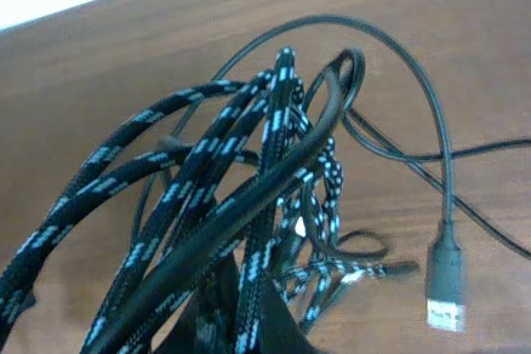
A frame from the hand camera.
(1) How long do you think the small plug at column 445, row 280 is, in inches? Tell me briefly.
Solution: The estimated length of the small plug at column 445, row 280 is 3.4 in.
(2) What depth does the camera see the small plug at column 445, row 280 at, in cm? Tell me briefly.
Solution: The camera sees the small plug at column 445, row 280 at a depth of 32.4 cm.
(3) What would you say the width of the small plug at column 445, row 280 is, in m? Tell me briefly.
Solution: The estimated width of the small plug at column 445, row 280 is 0.028 m.
